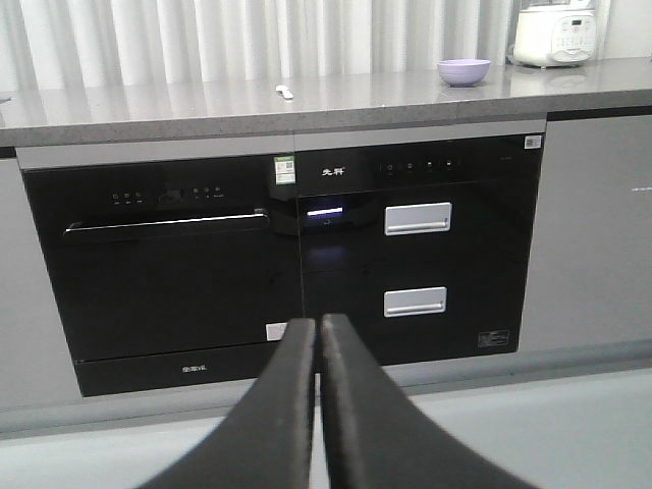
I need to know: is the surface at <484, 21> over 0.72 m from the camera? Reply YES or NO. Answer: YES
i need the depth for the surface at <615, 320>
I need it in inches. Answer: 55.9 in
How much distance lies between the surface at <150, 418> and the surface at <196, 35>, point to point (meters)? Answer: 1.165 m
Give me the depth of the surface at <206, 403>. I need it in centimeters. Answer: 139.7 cm
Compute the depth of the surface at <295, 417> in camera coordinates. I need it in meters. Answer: 0.076 m
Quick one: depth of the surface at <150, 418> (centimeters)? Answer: 139.6 cm
